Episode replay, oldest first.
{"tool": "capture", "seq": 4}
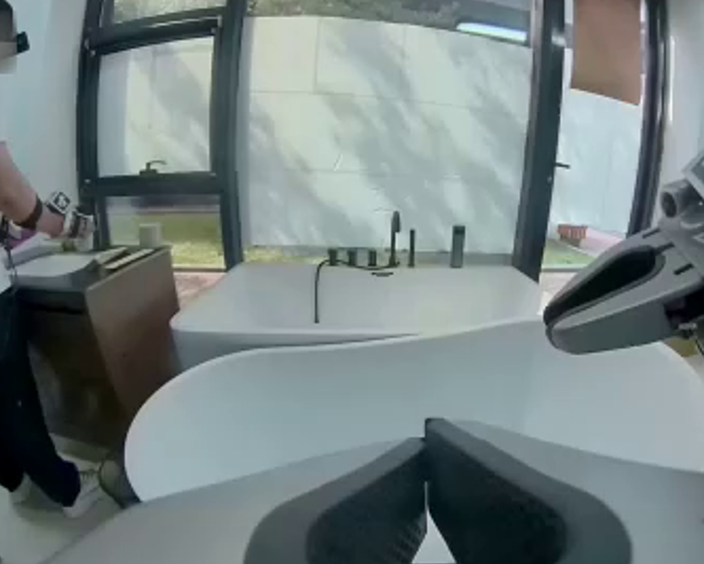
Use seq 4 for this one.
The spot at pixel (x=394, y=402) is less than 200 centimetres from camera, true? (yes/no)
yes
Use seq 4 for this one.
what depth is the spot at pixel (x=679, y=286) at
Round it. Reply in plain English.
That's 13 centimetres.
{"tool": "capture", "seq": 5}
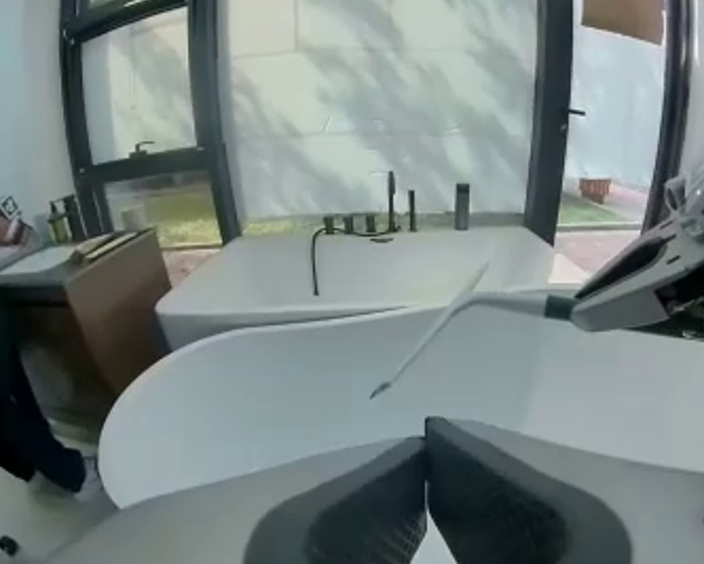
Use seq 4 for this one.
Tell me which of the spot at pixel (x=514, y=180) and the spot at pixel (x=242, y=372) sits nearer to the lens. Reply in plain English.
The spot at pixel (x=242, y=372), it seems.
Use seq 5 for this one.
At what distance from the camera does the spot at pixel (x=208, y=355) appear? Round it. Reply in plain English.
Somewhere near 85 centimetres.
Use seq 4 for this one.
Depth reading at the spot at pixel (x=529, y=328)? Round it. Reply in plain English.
Its depth is about 86 centimetres.
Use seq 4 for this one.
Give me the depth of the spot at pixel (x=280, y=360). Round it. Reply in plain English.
Approximately 92 centimetres.
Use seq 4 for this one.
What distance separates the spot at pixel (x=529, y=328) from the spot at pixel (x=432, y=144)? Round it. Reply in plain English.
I get 109 centimetres.
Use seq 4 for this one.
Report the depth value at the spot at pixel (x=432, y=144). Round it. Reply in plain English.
Somewhere near 152 centimetres.
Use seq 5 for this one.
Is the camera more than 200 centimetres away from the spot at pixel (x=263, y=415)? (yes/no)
no
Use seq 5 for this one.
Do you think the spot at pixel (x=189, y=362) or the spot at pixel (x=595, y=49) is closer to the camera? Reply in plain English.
Pretty sure it's the spot at pixel (x=189, y=362).
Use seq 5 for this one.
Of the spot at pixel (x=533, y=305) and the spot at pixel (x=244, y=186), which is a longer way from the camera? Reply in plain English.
The spot at pixel (x=244, y=186) sits farther back.
